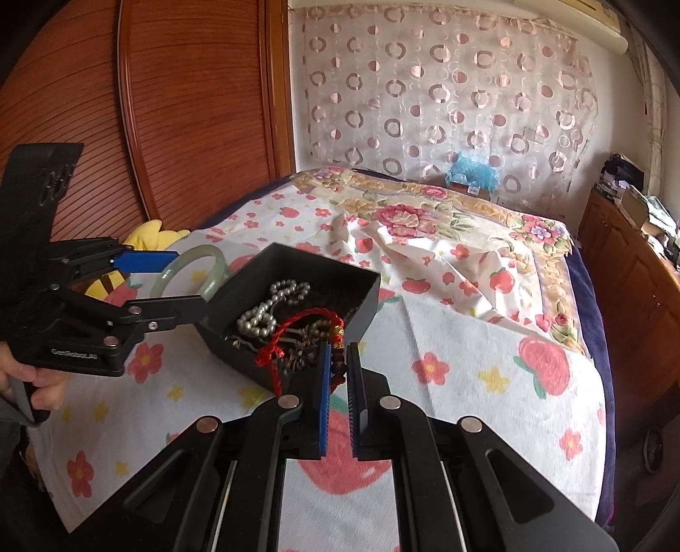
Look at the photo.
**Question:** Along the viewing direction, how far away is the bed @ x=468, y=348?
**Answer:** About 234 millimetres

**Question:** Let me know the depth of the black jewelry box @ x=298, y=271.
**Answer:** About 285 millimetres

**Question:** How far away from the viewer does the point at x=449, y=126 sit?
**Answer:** About 1478 millimetres

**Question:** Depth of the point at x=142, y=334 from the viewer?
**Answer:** About 106 millimetres

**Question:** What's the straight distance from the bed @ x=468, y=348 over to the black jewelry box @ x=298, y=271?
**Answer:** About 197 millimetres

